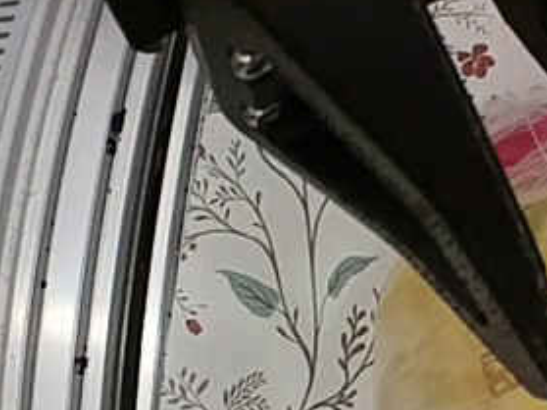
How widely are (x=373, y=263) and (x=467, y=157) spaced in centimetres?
23.4

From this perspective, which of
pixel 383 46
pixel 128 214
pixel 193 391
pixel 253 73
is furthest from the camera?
pixel 128 214

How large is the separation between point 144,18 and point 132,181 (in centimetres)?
22.9

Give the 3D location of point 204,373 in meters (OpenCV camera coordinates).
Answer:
(-0.033, 0.078, 0.306)

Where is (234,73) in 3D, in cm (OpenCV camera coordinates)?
(-0.6, -2.0, 10.2)

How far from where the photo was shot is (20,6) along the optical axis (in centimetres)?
38.4

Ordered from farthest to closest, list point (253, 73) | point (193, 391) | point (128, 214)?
point (128, 214) → point (193, 391) → point (253, 73)

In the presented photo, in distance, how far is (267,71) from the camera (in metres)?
0.104

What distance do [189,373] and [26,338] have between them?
0.301ft

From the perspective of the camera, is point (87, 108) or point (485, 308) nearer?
point (485, 308)

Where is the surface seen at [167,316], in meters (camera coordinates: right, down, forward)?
(-0.052, 0.053, 0.317)

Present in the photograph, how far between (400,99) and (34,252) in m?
0.304

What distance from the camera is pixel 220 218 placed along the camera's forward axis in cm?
32.4

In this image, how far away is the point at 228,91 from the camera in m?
0.109

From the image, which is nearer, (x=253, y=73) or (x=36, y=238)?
(x=253, y=73)

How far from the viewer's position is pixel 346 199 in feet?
0.358

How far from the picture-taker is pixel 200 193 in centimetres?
32.9

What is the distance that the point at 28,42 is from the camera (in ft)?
1.230

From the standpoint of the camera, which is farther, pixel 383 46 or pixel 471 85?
pixel 471 85

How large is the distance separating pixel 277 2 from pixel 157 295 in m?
0.267

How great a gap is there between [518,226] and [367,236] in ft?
0.766

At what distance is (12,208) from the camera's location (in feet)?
1.139

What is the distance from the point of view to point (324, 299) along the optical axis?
30.4 centimetres
